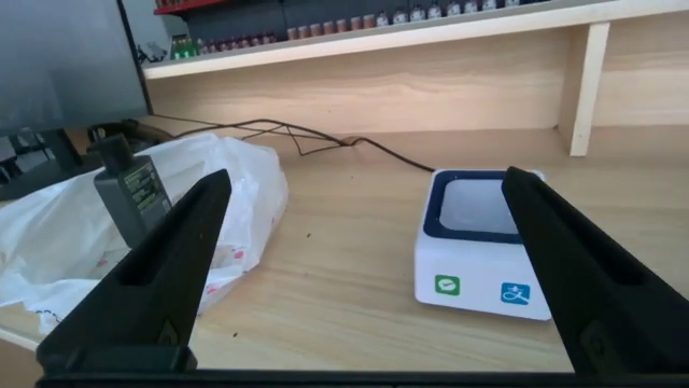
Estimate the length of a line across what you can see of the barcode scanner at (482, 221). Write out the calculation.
Physical size: about 12.3 cm
Endpoints: (482, 169), (482, 312)
Size in pixels = 312 - 169 = 143 px
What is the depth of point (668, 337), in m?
0.06
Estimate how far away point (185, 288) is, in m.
0.09
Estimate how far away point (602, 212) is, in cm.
35.5
